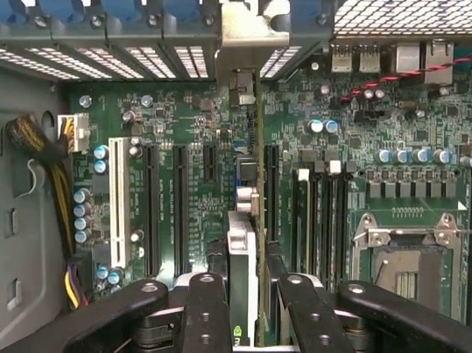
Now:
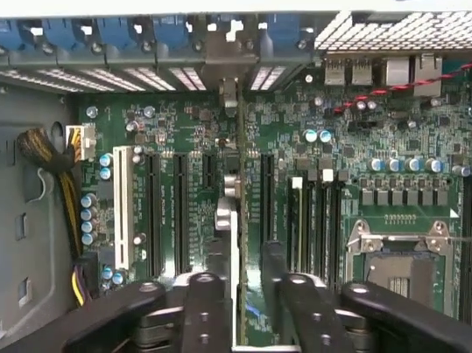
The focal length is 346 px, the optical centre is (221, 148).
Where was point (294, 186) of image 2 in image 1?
[301, 178]
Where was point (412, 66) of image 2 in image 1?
[422, 53]
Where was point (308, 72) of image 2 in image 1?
[314, 60]
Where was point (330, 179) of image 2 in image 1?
[337, 171]
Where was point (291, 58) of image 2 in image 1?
[311, 35]
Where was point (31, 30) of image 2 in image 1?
[23, 0]
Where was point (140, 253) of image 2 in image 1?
[137, 251]
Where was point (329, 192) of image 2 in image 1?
[335, 185]
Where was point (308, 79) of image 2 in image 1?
[314, 67]
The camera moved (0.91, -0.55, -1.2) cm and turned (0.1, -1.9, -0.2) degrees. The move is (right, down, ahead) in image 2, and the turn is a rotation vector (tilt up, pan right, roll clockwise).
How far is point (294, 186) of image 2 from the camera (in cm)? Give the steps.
In image 1: (301, 178)
Lens distortion: small
Without the rotation = (301, 178) rotated by (-0.1, 1.9, 0.2) degrees = (313, 179)
Disparity in x = 313 - 294 = 19 px
Pixels from centre = 313 - 221 = 92 px
Depth = (focal length * move right - pixels from centre * move ahead) / disparity = (346 * 0.91 - 92 * (-1.2)) / 19 = (314.86 - (-110.4)) / 19 = 425.26 / 19 = 22.4 cm
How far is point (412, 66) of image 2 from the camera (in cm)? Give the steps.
In image 1: (422, 53)
Lens distortion: small
Without the rotation = (422, 53) rotated by (-0.1, 1.9, 0.2) degrees = (438, 52)
Disparity in x = 438 - 412 = 26 px
Pixels from centre = 438 - 221 = 217 px
Depth = (focal length * move right - pixels from centre * move ahead) / disparity = (346 * 0.91 - 217 * (-1.2)) / 26 = (314.86 - (-260.4)) / 26 = 575.26 / 26 = 22.1 cm
